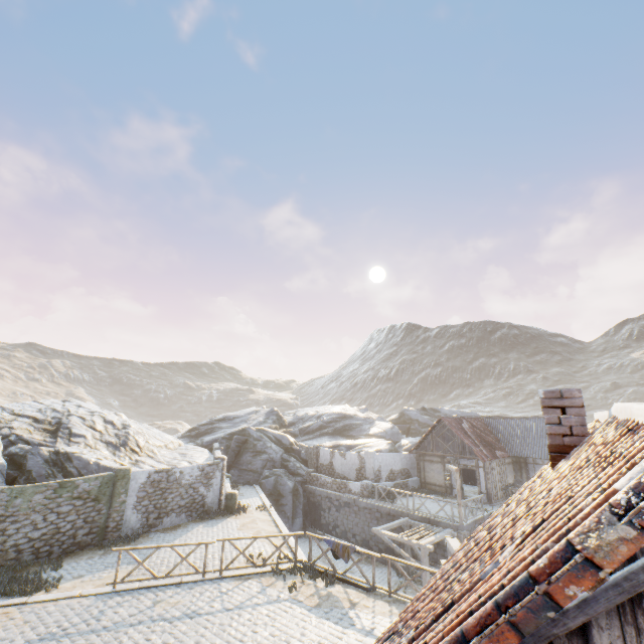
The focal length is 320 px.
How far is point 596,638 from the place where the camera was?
1.62m

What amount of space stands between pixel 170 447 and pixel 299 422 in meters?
16.4

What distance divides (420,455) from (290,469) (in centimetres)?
1136

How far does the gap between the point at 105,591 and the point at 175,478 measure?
7.05 meters

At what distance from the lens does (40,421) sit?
846 inches

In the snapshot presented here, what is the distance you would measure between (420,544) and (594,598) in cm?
1789

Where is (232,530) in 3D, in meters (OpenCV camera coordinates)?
(-4.65, 10.90, 16.81)

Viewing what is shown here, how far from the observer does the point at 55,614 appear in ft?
31.8

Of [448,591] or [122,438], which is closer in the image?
[448,591]

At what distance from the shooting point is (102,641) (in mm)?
8594

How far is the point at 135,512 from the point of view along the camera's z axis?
52.6ft

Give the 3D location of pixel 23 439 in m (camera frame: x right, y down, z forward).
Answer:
(-17.17, 6.75, 18.53)

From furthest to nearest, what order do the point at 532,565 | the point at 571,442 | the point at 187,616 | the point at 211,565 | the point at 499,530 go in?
1. the point at 211,565
2. the point at 187,616
3. the point at 571,442
4. the point at 499,530
5. the point at 532,565

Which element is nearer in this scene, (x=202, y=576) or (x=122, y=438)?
(x=202, y=576)

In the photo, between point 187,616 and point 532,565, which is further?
point 187,616

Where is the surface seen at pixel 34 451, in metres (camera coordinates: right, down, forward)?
(-14.50, 6.53, 16.25)

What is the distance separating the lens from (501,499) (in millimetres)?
23781

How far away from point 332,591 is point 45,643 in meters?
8.19

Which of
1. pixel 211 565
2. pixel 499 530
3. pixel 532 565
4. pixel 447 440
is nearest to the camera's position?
pixel 532 565

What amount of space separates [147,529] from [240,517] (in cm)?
494

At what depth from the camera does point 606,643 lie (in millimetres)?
1593

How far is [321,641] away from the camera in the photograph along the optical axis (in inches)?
344

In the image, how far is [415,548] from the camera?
16.5 meters
